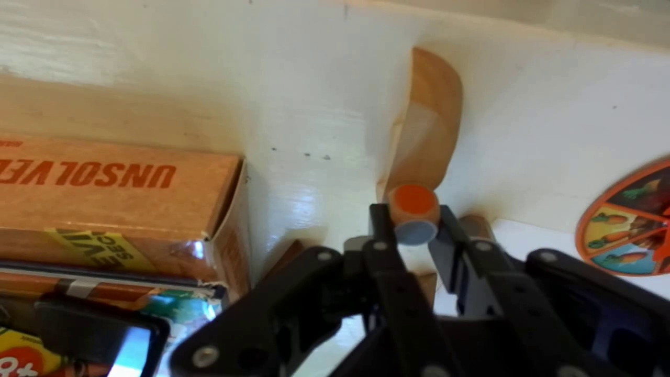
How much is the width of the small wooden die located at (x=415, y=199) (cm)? around 1.9 cm
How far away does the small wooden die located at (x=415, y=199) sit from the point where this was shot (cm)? around 15.1 cm
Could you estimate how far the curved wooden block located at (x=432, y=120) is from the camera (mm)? around 139 mm
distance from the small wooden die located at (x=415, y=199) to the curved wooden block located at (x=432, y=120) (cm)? around 3.2 cm
